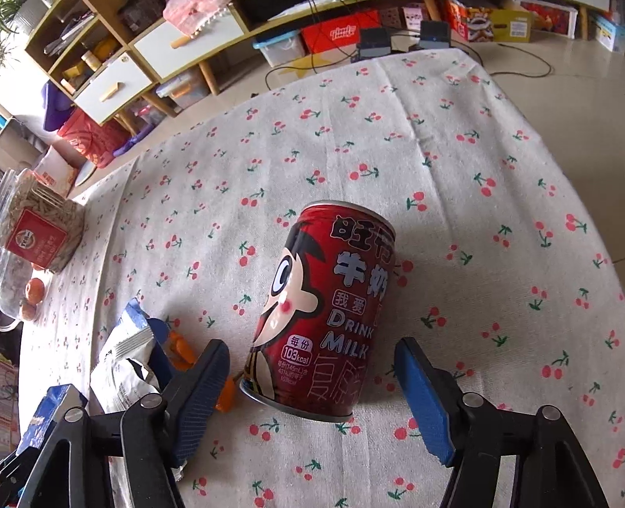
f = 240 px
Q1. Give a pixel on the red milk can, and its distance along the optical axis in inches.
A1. (324, 309), 3.8 inches

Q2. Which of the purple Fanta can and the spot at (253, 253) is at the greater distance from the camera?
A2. I don't see any purple Fanta can in this image.

